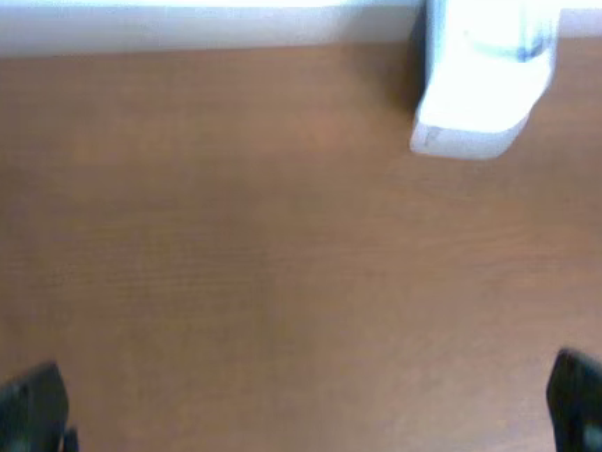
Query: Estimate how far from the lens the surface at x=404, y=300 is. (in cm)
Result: Its depth is about 33.5 centimeters.
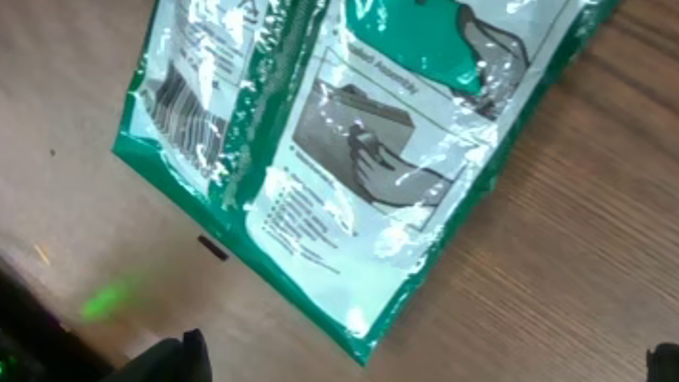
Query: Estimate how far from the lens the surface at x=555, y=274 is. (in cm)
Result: Its depth is about 18.7 centimeters.
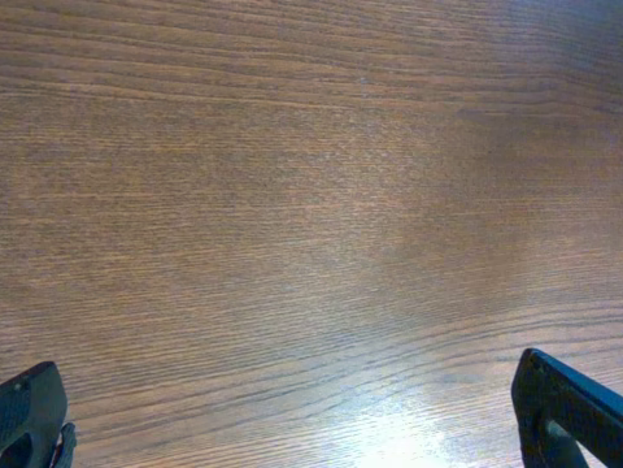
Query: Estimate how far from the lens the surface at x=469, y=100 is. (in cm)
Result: Its depth is about 26.7 centimeters.
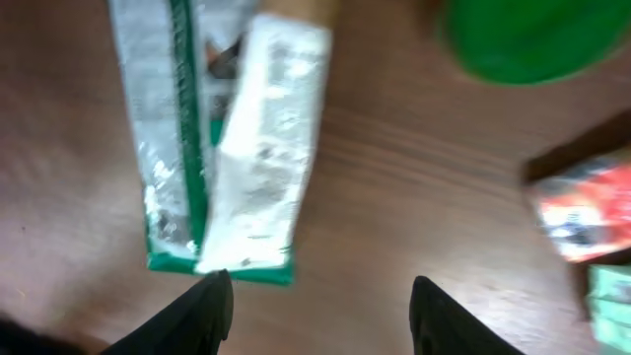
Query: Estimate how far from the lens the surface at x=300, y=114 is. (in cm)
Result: Its depth is about 20.5 centimeters.
